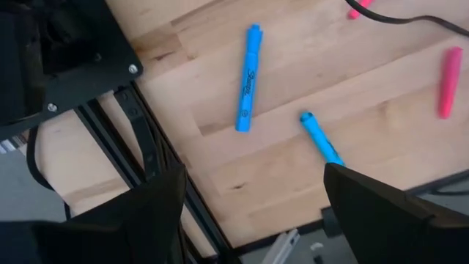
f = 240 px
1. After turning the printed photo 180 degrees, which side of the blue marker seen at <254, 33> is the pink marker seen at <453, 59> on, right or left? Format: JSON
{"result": "left"}
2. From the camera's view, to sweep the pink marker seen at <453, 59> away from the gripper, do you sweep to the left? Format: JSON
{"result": "no"}
